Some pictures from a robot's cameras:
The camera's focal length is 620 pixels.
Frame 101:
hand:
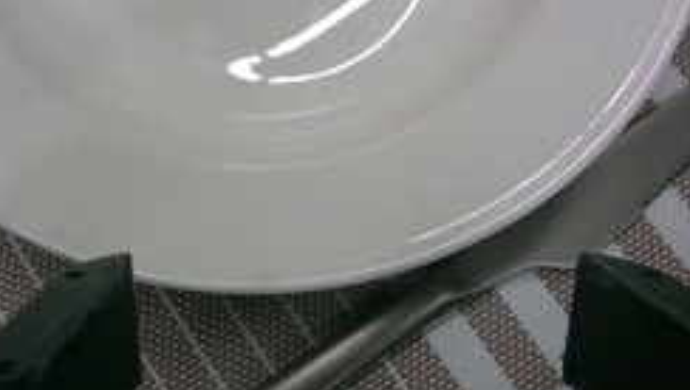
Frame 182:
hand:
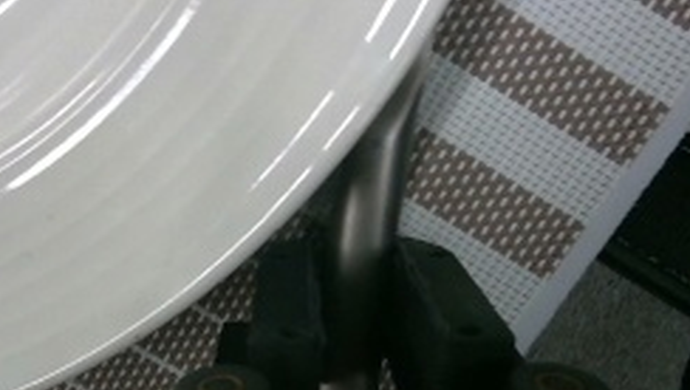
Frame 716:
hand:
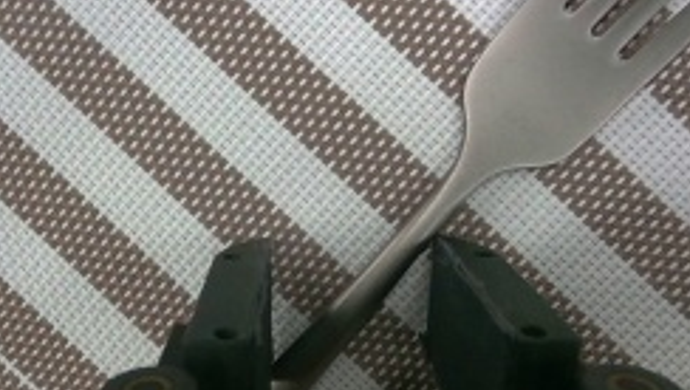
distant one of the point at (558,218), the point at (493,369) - the point at (558,218)
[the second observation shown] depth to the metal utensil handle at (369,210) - 87 mm
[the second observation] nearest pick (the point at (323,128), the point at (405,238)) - the point at (323,128)
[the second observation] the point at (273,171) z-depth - 71 mm
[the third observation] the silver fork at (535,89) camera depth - 111 mm
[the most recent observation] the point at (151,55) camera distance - 112 mm
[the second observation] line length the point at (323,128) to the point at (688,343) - 840 mm
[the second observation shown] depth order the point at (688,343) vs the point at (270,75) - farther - the point at (688,343)
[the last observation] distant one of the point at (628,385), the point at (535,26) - the point at (535,26)
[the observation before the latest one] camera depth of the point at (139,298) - 71 mm
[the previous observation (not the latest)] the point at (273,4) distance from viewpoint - 73 mm
